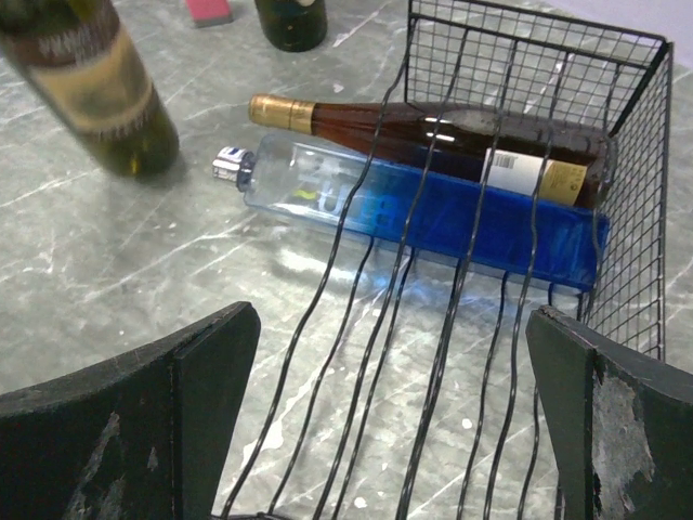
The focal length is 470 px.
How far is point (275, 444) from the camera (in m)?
0.344
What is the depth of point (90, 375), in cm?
8.9
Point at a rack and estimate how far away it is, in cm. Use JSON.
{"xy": [527, 62], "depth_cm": 53.3}
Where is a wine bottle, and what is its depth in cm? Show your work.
Position in the image: (298, 24)
Opposite edges: (262, 26), (326, 26)
Size in the image = 326 - 262 = 64 px
True size ~ 6.8 cm
Distance = focal length * true size / size in the image = 470 * 6.8 / 64 = 49.9 cm
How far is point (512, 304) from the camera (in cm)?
40.0
